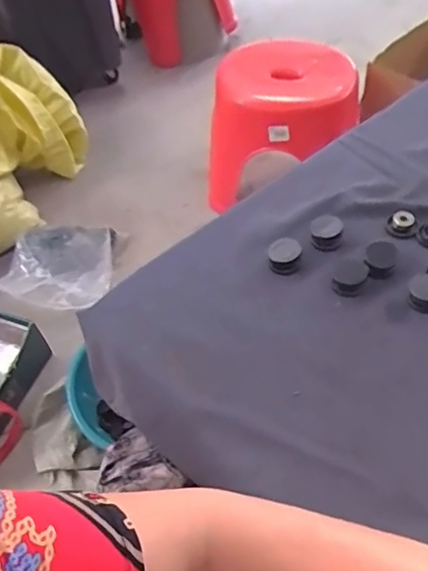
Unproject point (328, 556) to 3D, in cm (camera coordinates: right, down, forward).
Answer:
(6.6, 15.6, 29.9)

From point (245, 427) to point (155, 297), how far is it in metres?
0.167

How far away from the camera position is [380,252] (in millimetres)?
574

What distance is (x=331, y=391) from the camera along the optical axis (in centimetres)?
47.6

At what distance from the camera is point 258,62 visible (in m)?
1.214

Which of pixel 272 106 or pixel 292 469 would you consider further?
pixel 272 106

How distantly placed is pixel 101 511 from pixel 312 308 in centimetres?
30.9

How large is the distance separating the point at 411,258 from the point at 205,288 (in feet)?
0.699

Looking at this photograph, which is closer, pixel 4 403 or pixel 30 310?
pixel 4 403

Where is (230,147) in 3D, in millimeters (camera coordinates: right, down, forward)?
(38, -296, 1293)

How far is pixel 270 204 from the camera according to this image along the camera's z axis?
2.090ft

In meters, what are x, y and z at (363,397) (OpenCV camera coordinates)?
(0.130, 0.098, 0.471)

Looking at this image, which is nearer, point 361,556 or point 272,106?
point 361,556

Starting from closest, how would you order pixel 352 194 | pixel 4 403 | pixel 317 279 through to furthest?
pixel 317 279
pixel 352 194
pixel 4 403

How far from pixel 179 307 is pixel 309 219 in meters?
0.174

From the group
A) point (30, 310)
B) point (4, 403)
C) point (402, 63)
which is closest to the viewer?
point (4, 403)

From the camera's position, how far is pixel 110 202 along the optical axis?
56.29 inches

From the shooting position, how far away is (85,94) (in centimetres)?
177.6

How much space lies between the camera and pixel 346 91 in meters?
1.201

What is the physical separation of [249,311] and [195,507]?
0.835ft

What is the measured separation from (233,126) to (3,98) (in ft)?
1.555

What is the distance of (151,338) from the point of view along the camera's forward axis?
21.13 inches

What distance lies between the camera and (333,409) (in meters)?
0.466
